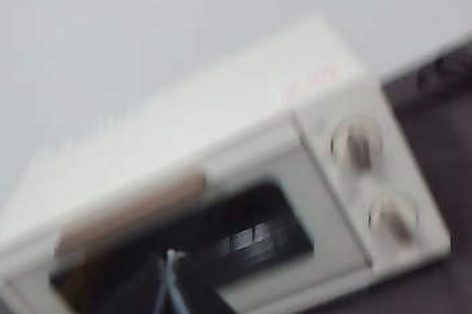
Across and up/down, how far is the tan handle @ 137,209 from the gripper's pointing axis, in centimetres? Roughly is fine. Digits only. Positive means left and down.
[+3, +14]
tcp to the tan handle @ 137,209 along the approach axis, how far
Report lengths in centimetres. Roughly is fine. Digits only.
30
